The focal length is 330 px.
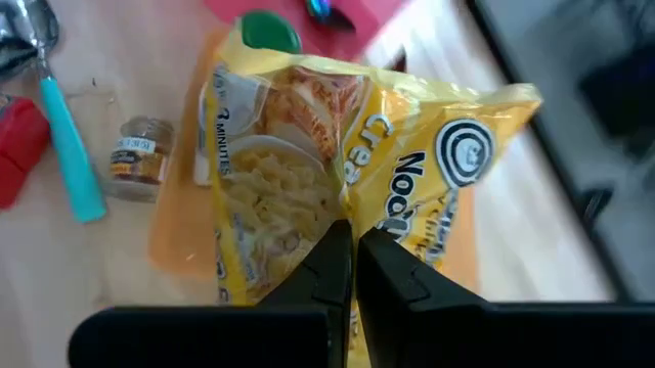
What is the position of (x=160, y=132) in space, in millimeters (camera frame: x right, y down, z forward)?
(-121, -36, 239)

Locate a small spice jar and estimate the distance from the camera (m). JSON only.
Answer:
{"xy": [138, 153], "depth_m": 0.225}

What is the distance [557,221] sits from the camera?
1.467 ft

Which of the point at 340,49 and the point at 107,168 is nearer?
the point at 107,168

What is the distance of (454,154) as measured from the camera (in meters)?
0.11

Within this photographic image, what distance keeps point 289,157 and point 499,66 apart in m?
0.50

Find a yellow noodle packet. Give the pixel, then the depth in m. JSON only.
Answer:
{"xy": [337, 164], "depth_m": 0.104}

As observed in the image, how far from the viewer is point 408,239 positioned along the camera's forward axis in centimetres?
11.4

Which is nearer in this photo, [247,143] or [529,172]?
[247,143]

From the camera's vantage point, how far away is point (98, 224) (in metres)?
0.24

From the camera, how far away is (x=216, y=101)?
0.12m

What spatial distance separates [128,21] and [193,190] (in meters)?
0.16

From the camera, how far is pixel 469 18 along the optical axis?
0.50 metres

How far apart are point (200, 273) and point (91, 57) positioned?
197mm

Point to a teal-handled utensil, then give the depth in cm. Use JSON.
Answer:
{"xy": [70, 143], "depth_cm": 23.5}

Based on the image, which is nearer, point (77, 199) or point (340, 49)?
point (77, 199)

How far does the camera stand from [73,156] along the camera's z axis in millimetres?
233

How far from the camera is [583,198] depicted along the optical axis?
0.47 metres

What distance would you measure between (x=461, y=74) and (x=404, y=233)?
0.41m

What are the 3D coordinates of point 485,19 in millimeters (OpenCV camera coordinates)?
(237, -243, 495)
